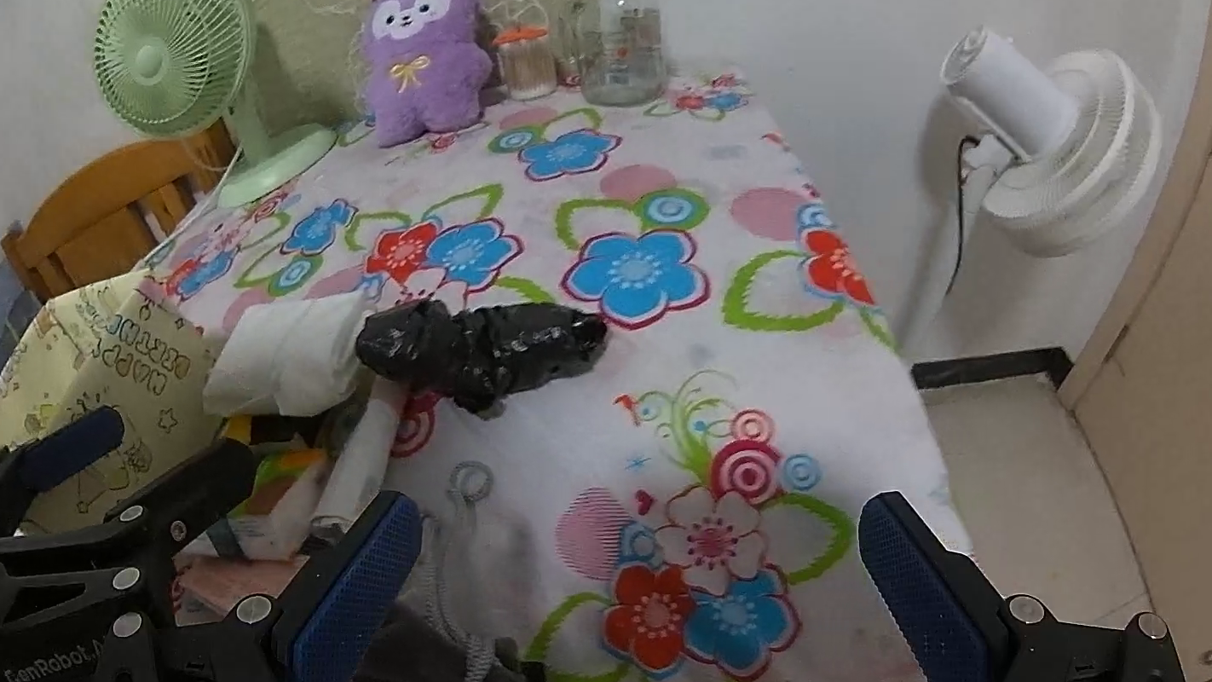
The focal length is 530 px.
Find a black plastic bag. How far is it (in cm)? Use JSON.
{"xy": [476, 356], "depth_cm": 22.3}
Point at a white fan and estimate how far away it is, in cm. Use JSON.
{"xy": [1063, 160], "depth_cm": 40.6}
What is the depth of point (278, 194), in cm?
45.1
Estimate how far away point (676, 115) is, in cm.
44.4
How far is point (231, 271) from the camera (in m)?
0.355
